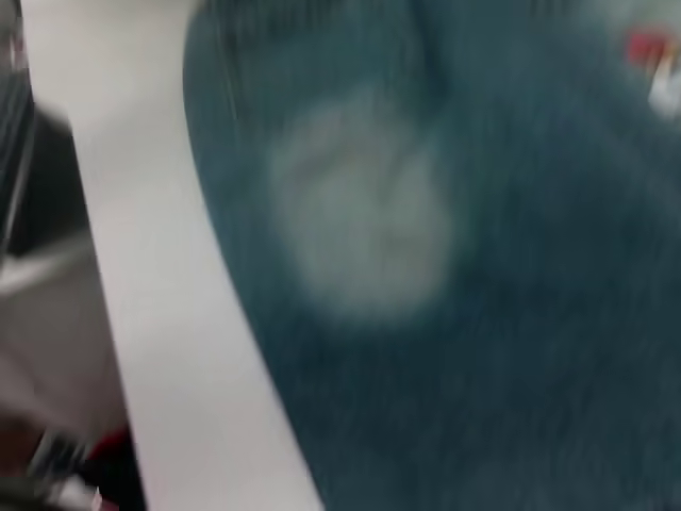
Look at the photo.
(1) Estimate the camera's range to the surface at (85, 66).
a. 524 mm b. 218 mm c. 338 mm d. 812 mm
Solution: a
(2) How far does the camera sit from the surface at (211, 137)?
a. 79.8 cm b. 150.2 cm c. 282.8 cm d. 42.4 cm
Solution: d
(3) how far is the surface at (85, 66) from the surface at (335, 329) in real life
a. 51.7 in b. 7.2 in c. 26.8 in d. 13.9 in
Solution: d
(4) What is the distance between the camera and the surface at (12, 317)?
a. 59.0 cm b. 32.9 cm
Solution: a
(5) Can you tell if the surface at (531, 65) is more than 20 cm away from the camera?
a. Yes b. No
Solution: a
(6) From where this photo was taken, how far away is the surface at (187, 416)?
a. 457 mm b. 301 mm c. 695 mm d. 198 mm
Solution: b
